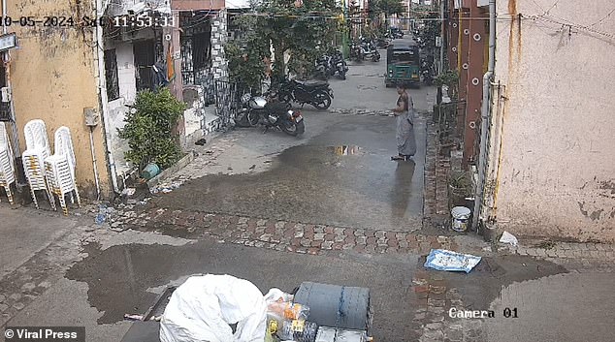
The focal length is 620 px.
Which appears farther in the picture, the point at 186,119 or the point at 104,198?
the point at 186,119

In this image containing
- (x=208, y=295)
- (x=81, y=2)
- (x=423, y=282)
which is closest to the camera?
(x=208, y=295)

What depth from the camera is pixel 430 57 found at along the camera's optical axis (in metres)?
25.9

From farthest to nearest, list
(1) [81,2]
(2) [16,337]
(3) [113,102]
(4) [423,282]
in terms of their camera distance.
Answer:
(3) [113,102] → (1) [81,2] → (4) [423,282] → (2) [16,337]

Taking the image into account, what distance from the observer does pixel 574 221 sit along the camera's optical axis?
785 centimetres

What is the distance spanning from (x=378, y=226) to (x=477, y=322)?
276 centimetres

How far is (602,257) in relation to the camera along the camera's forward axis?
7.57 m

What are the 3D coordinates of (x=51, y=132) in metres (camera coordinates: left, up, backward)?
(3.84, 0.58, -9.34)

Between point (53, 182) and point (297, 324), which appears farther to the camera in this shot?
point (53, 182)

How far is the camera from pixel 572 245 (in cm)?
787

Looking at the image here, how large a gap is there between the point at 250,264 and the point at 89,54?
3.94 meters

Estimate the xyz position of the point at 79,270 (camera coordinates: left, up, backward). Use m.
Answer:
(2.71, -1.18, -7.36)

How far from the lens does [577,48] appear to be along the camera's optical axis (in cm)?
730

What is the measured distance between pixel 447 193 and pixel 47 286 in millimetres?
5952

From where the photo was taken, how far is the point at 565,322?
6.11 metres

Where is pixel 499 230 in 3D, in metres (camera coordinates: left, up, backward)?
(-2.48, -0.77, -8.04)

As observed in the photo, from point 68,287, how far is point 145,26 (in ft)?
19.3

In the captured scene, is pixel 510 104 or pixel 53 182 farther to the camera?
pixel 53 182

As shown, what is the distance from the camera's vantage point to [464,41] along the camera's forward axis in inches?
519

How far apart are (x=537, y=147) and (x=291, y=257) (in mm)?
3320

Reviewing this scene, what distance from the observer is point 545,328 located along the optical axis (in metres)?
5.99

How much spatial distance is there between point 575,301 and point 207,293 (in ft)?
14.5

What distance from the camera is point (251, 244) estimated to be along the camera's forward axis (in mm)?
8102
